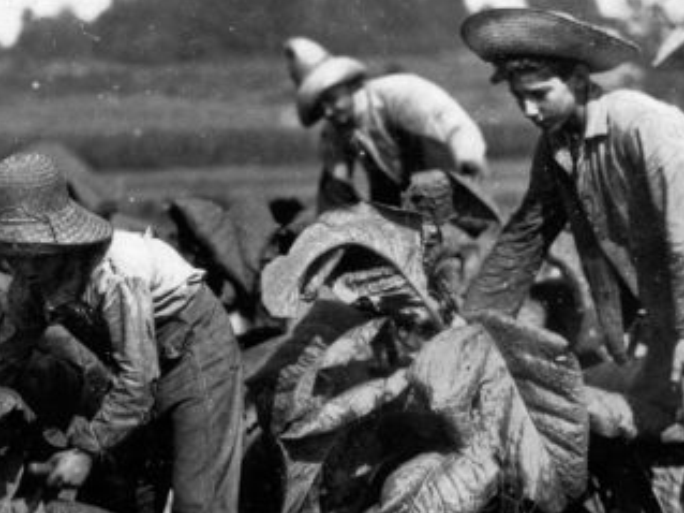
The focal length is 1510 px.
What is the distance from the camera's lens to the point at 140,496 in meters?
3.65

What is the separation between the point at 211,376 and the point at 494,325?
0.75 meters

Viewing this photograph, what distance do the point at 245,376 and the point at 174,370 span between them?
0.50m

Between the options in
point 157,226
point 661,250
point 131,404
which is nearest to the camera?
point 131,404

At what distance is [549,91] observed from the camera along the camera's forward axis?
367 cm

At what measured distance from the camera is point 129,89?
29.8 feet

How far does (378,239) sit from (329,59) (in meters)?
2.33

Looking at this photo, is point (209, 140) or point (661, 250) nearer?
point (661, 250)

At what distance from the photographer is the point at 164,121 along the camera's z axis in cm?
888

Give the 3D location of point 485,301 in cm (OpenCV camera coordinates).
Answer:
(39, 12, 412)

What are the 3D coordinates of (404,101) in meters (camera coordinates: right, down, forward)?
(0.24, -0.60, 5.86)

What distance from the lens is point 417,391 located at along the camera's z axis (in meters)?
3.62

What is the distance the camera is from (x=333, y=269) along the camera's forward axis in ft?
12.6

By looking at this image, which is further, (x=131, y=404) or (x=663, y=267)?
(x=663, y=267)

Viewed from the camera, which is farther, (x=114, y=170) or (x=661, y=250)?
(x=114, y=170)

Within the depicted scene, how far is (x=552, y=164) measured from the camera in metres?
3.93

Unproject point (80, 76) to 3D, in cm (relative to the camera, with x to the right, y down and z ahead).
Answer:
(-161, -111, 929)

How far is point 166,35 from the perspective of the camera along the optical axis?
9.17 m

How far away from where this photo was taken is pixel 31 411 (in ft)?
11.2

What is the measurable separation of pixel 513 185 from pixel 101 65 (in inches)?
105

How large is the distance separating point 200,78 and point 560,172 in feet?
18.0

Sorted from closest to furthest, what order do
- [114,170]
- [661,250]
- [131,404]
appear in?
[131,404] < [661,250] < [114,170]

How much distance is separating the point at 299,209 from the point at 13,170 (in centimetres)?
178
